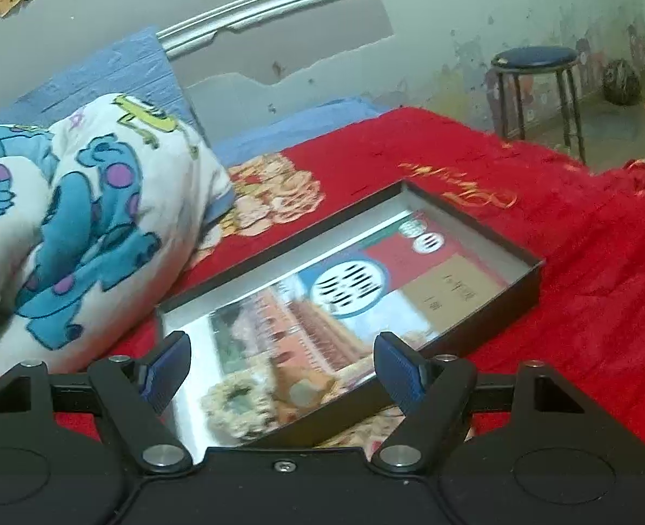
Along the camera's viewing axis, point 593,368 is 241 millimetres out.
The estimated distance from point 450,97 to point 70,8 is 1319 millimetres.
The distance of point 504,302 from point 266,65 is about 1067 millimetres.
Of point 266,65 and point 450,97, the lower depth value goes to point 266,65.
